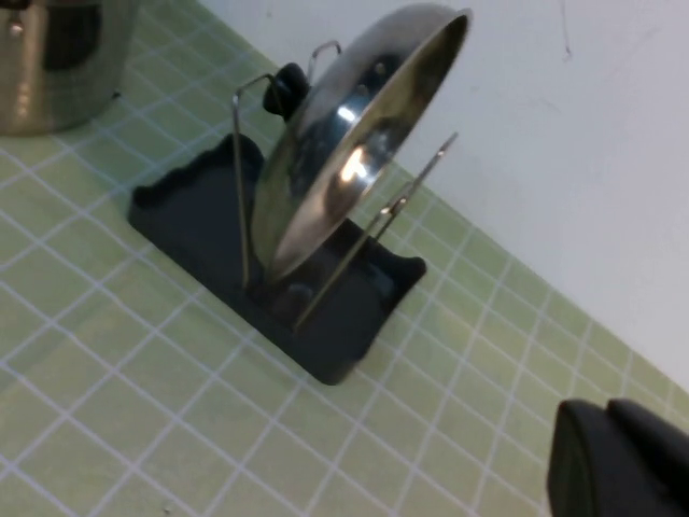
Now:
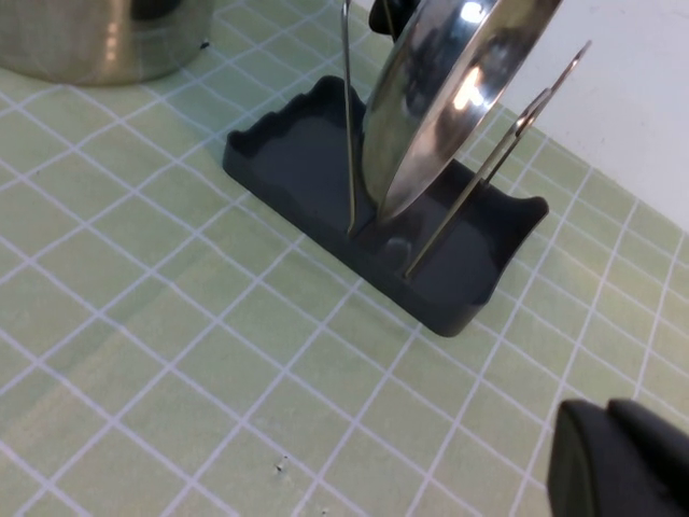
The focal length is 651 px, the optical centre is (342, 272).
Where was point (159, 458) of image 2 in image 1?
[50, 504]
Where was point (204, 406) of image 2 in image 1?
[96, 454]
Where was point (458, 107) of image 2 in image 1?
[345, 178]
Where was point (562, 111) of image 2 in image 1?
[449, 175]
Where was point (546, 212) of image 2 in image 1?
[425, 271]
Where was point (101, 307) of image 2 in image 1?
[2, 357]
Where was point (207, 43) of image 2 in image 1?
[118, 93]
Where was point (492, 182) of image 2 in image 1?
[381, 240]
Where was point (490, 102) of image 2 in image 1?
[373, 176]
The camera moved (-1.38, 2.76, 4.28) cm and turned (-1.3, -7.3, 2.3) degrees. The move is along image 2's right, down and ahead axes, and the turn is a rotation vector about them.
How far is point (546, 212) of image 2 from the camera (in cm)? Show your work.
Same point in image 1: (425, 271)
Lens distortion: small
Corrected for the turn = (425, 271) rotated by (1.3, 7.3, -2.3) degrees = (511, 251)
Shift in y = 251 - 212 = 39 px
Pixels from centre = 251 - 272 = -21 px
Depth = (focal length · move down - pixels from centre · move ahead) / shift = (651 · 2.76 - (-21) · 4.28) / 39 = (1796.76 - (-89.88)) / 39 = 1886.64 / 39 = 48.4 cm
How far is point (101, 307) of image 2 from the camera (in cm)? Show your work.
Same point in image 1: (2, 357)
Lens distortion: small
Corrected for the turn = (2, 357) rotated by (1.3, 7.3, -2.3) degrees = (105, 349)
Shift in y = 349 - 307 = 42 px
Pixels from centre = 349 - 272 = 77 px
Depth = (focal length · move down - pixels from centre · move ahead) / shift = (651 · 2.76 - 77 · 4.28) / 42 = (1796.76 - 329.56) / 42 = 1467.2 / 42 = 34.9 cm
